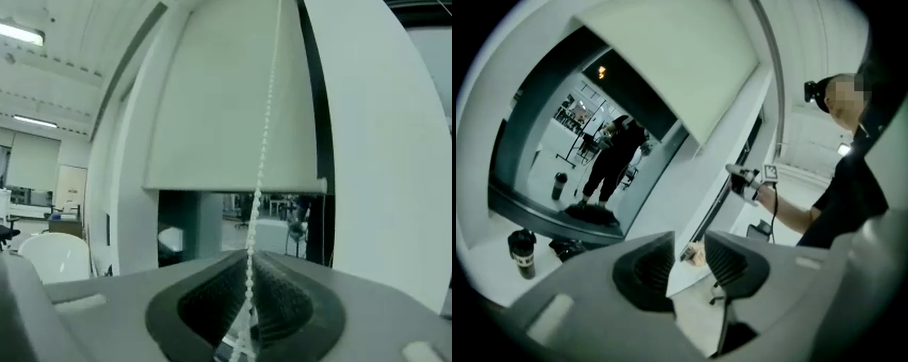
From the viewpoint of this shot, is the spot at pixel (364, 175) under 5.9 centimetres away? Yes or no?
No.

What is the depth value of the blind at (225, 117)?
33.0 centimetres.

How far away from the viewer does the spot at pixel (314, 121) sit?
18.9 centimetres.

distance camera the spot at pixel (308, 110)
19.7 centimetres.

what is distance of the spot at pixel (129, 90) to the camera
171.9 centimetres.

Calculate the distance from the spot at pixel (129, 90) to the blind at (225, 117).
207.2 centimetres.

how far away is the spot at pixel (364, 175) from the spot at pixel (314, 121)
14.4 centimetres.

